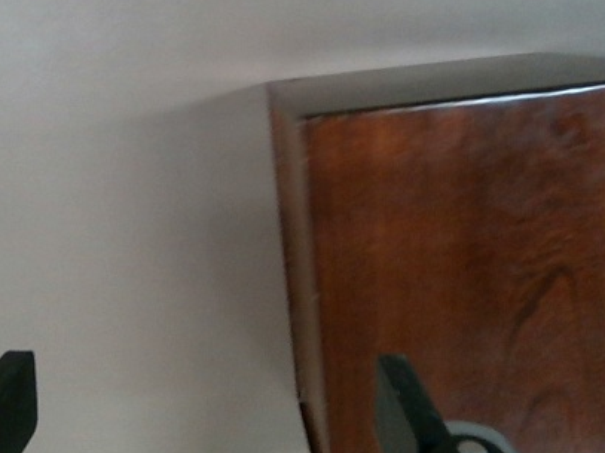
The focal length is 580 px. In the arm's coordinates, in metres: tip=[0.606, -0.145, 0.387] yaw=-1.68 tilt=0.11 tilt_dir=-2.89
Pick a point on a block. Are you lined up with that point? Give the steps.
Block: pixel (495, 217)
Spot straight below the gripper: (213, 151)
Gap right in the image ≈ 0.175 m
Gap up in the image ≈ -0.010 m
Image right, in the arm's axes = (cos(yaw), sin(yaw)) = (cos(-1.68), sin(-1.68)) = (-0.109, -0.994)
Image up, in the arm's axes = (-sin(yaw), cos(yaw)) = (0.994, -0.109)
Move = gap right · image right + gap up · image up = 0.175 · (-0.109, -0.994) + (-0.010) · (0.994, -0.109) = (-0.029, -0.173) m
New position = tip + move = (0.606, -0.145) + (-0.029, -0.173) = (0.577, -0.318) m
Length of the move = √((-0.029)² + (-0.173)²) = 0.175 m
Lined up (within 0.02 m)? 0.175 ≥ 0.02, so no
